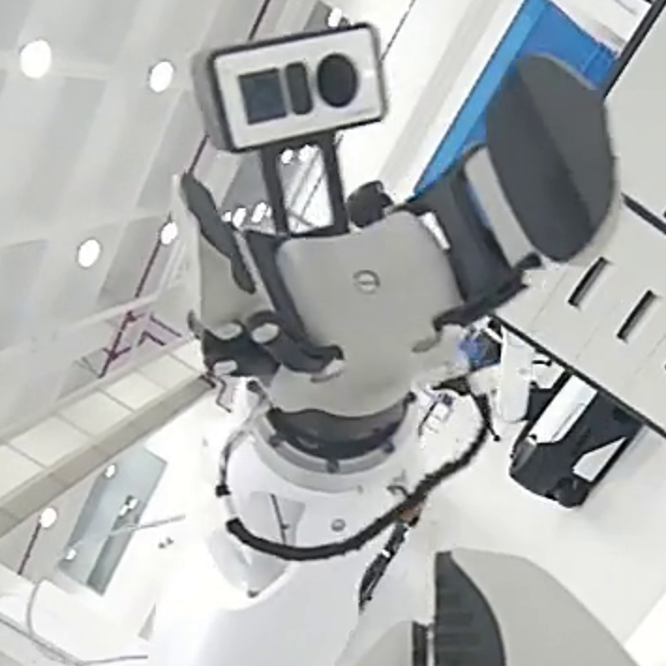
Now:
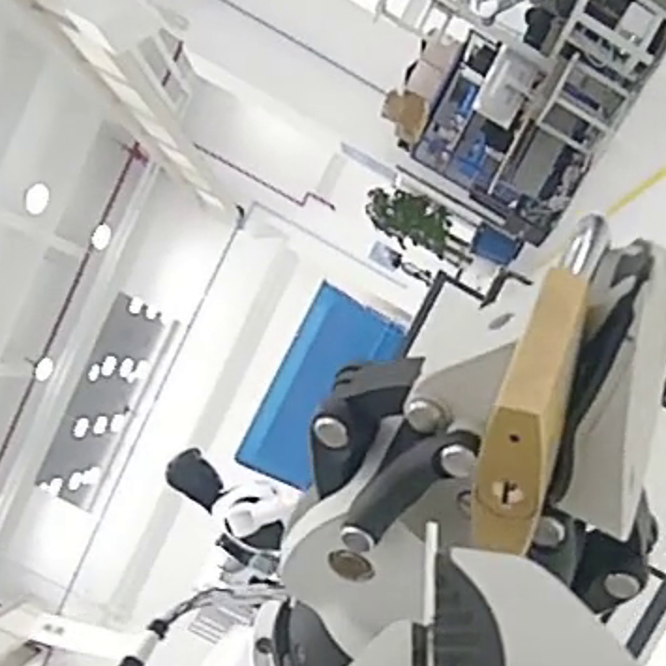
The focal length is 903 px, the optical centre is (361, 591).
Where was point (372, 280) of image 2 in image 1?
out of view
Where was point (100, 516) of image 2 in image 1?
hidden
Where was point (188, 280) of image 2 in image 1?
out of view
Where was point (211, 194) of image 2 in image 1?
out of view
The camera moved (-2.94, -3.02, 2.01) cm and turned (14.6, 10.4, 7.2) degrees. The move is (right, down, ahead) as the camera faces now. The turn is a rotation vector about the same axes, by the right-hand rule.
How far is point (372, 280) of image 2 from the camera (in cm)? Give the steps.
In image 1: out of view, so can't triangulate
Estimated depth ≈ 592.6 cm
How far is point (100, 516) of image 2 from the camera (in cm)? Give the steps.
In image 1: hidden, so can't triangulate
Estimated depth ≈ 585.2 cm
